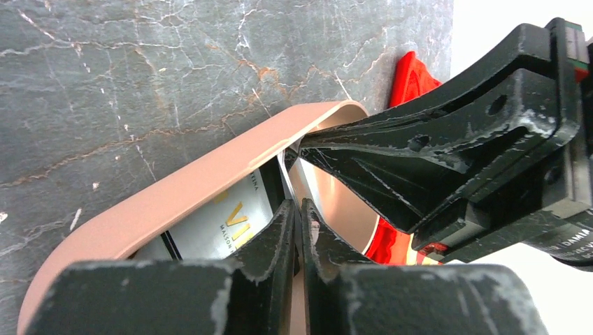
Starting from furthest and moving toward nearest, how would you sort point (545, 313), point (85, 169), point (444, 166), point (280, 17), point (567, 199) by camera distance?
point (545, 313) → point (280, 17) → point (444, 166) → point (85, 169) → point (567, 199)

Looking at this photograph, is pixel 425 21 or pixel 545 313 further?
pixel 545 313

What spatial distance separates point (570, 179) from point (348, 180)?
0.099m

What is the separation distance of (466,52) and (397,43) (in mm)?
312

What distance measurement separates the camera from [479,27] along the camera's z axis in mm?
537

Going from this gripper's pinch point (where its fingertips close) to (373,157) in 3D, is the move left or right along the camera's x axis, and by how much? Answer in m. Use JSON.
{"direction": "right", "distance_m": 0.038}

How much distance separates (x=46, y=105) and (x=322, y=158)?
121 mm

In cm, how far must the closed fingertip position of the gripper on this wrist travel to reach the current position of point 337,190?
8.2

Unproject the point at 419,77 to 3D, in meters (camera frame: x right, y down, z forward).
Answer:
(0.141, -0.108, 0.359)

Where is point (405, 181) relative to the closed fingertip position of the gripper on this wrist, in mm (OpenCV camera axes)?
(54, -12, 3)

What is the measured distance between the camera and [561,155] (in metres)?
0.089

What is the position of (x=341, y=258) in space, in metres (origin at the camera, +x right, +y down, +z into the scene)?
(0.010, 0.023, 0.077)

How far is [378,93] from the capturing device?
11.83 inches

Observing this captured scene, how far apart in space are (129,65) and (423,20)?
1.273 ft

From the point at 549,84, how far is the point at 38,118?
16.3 cm

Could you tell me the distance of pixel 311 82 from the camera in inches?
8.31

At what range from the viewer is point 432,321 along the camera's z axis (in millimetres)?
29

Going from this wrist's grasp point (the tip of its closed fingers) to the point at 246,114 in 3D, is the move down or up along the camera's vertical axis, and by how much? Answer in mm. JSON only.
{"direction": "up", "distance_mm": 48}

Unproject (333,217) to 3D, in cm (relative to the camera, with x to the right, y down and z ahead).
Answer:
(2.4, 3.7, 22.7)

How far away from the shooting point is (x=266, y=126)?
0.512 feet

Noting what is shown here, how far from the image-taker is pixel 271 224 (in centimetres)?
10.8

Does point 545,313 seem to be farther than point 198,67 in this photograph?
Yes

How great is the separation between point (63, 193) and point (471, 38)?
64.1cm

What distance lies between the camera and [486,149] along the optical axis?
0.353 ft

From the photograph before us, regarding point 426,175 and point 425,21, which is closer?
point 426,175

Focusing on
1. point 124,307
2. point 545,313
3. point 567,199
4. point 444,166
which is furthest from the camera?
point 545,313

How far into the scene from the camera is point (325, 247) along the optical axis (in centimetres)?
8.7
